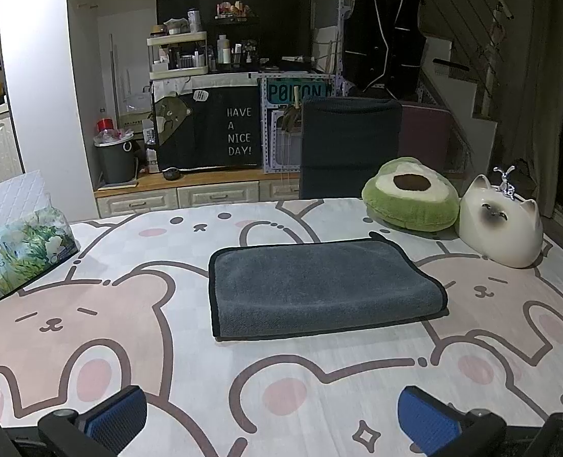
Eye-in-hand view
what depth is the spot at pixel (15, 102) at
170 cm
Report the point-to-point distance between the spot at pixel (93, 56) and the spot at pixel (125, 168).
77 cm
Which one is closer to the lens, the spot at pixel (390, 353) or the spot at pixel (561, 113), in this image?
The spot at pixel (390, 353)
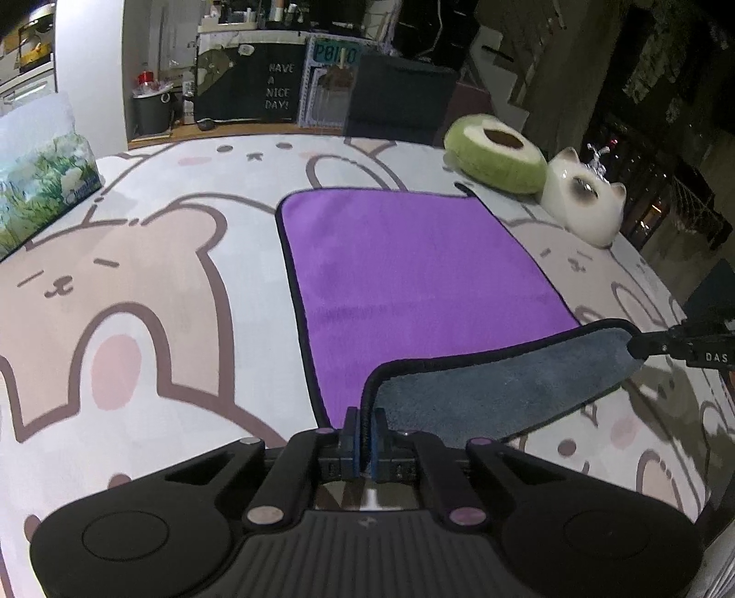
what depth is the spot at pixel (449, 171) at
49 cm
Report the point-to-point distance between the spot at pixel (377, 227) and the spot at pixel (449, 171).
24 cm
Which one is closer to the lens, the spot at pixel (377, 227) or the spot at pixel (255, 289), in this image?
The spot at pixel (255, 289)
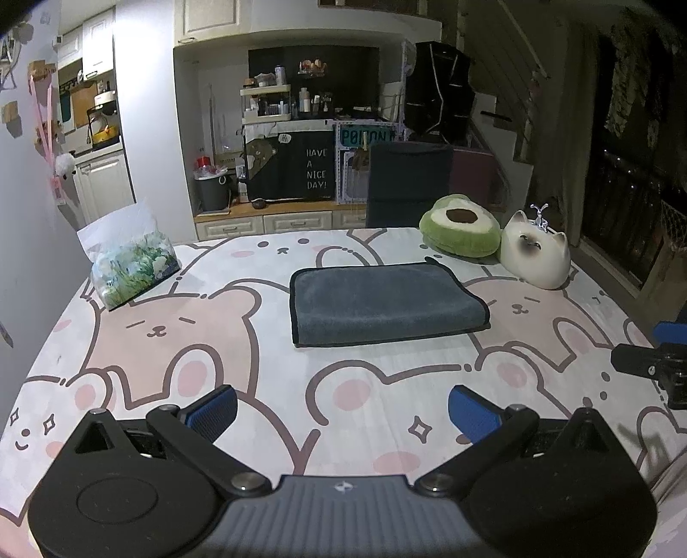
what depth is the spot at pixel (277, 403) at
36 cm
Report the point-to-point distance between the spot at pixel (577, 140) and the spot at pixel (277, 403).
321 cm
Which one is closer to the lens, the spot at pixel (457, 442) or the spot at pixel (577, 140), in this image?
The spot at pixel (457, 442)
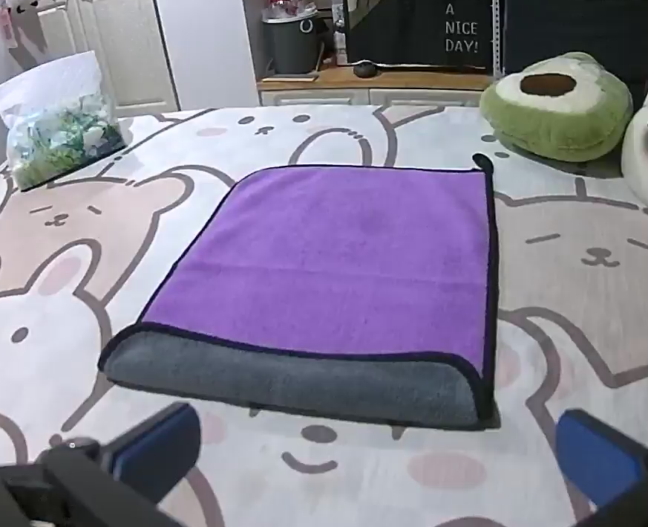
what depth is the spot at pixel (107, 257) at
55 cm
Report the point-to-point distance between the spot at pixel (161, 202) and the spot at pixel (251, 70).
186 cm
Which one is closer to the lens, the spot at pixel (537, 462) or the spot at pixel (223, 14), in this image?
The spot at pixel (537, 462)
